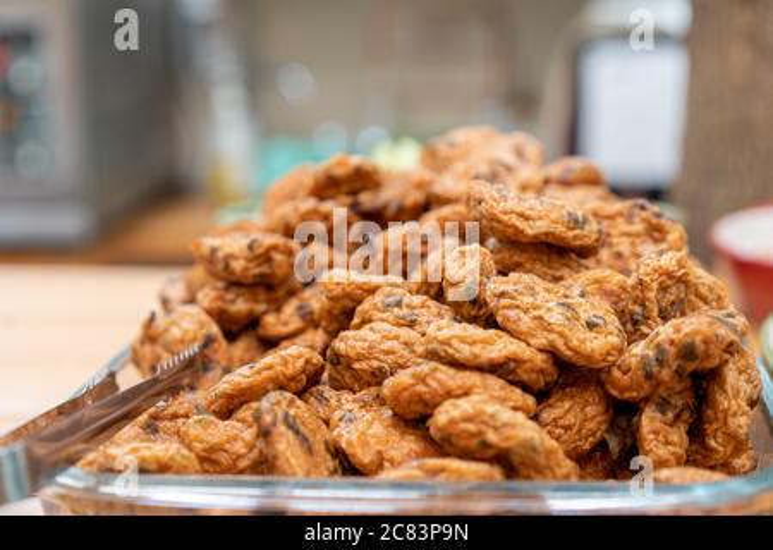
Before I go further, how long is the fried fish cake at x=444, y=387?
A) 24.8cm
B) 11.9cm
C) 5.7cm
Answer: C)
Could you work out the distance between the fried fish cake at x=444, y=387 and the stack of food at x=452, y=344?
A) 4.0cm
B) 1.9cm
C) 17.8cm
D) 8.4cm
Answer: B)
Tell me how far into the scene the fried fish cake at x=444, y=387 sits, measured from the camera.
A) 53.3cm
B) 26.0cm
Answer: A)
